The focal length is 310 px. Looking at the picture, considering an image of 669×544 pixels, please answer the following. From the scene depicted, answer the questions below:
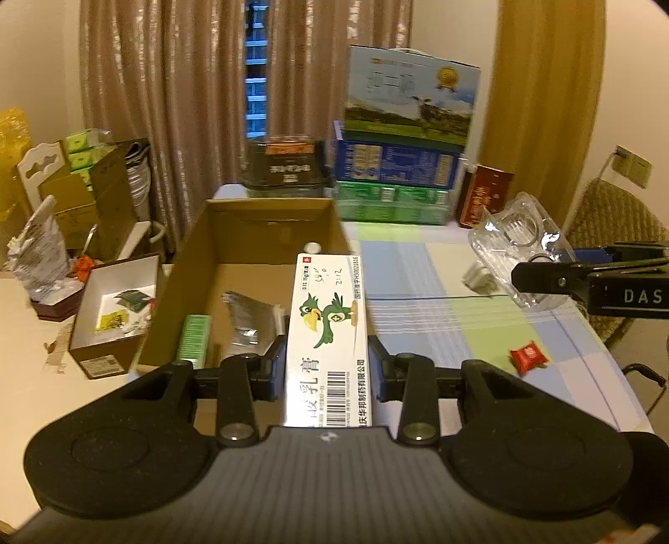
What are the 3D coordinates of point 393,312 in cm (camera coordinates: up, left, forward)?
(-7.8, -10.3, 49.4)

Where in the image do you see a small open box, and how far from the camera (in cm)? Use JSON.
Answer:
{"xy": [112, 319], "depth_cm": 74.3}

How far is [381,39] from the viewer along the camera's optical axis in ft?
4.250

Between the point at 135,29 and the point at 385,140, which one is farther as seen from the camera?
the point at 135,29

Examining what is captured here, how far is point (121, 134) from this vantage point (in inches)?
56.58

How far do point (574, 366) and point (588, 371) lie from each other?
1.33 inches

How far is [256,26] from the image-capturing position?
4.094ft

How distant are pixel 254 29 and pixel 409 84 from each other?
125.0cm

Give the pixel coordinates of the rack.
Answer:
[515, 238]

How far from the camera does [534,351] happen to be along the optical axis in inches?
15.27

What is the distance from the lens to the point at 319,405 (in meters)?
0.111

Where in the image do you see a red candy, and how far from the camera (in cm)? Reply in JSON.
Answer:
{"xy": [529, 355], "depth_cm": 38.3}

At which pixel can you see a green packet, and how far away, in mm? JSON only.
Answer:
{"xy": [195, 334], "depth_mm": 343}

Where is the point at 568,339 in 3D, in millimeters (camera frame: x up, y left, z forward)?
(-137, -438, 434)

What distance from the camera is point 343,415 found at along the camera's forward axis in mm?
109

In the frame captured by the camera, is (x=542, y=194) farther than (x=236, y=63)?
No

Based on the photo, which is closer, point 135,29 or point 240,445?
point 240,445

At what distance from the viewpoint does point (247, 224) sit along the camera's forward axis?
516mm

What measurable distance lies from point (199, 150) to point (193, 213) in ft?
1.295

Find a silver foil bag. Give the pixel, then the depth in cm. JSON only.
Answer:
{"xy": [251, 322], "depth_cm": 37.3}

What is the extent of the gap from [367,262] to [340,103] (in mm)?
1258

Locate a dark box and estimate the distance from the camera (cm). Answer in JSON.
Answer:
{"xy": [284, 172], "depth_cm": 64.1}

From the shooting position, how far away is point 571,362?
39.0cm
